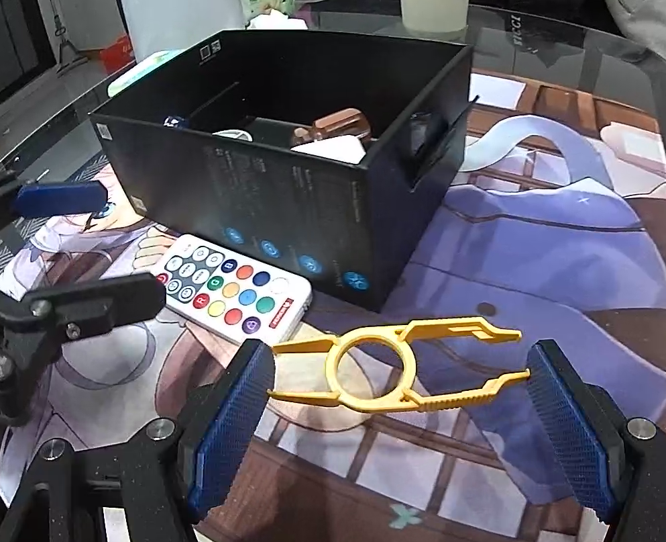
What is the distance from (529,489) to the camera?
0.376 ft

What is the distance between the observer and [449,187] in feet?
0.711

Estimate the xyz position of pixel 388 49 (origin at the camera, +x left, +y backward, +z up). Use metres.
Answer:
(-0.027, -0.200, 0.120)

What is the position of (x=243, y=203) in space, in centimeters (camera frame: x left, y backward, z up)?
(3.7, -16.4, 2.7)

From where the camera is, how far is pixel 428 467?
128 mm

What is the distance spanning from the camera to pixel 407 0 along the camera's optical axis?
0.362 meters

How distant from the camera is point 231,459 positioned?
3.38 inches

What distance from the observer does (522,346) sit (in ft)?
0.493

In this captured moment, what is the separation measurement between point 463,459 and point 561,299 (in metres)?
0.084

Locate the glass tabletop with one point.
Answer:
(616, 72)

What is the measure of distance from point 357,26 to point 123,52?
127.8 cm

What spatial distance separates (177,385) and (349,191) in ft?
0.358

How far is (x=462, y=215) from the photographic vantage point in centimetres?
20.2

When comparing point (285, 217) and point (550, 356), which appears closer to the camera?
point (550, 356)

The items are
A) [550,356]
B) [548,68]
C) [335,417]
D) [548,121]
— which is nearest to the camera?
[550,356]

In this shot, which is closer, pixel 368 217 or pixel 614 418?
pixel 614 418

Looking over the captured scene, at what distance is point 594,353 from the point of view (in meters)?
0.141
